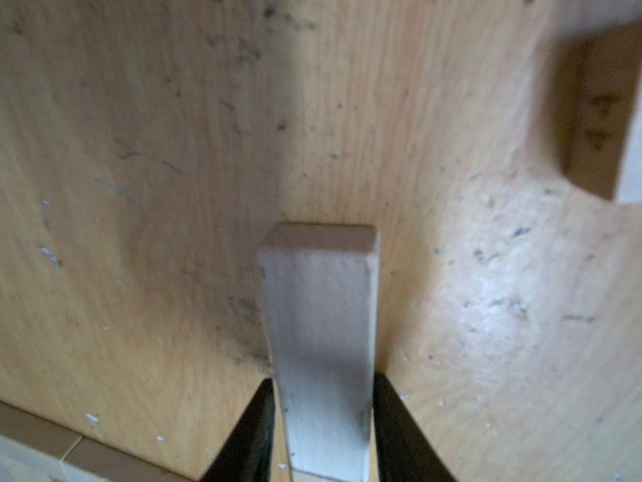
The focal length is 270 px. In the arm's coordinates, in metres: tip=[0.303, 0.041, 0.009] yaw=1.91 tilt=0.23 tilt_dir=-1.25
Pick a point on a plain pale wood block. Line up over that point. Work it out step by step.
Plain pale wood block: pixel (319, 263)
Spot straight below the gripper: (317, 393)
Gap right in the image ~ 0.003 m
Gap up in the image ~ 0.055 m
Image right, in the arm's axes = (cos(yaw), sin(yaw)) = (cos(1.91), sin(1.91)) = (-0.333, 0.943)
Image up, in the arm's axes = (-sin(yaw), cos(yaw)) = (-0.943, -0.333)
Move = gap right * image right + gap up * image up = 0.003 * (-0.333, 0.943) + 0.055 * (-0.943, -0.333) = (-0.053, -0.015) m
Target = tip + move = (0.303, 0.041) + (-0.053, -0.015) = (0.250, 0.026) m
Distance to move = sqrt((-0.053)**2 + (-0.015)**2) = 0.055 m
Lined up before the move (within 0.02 m)? 0.055 >= 0.02, so no
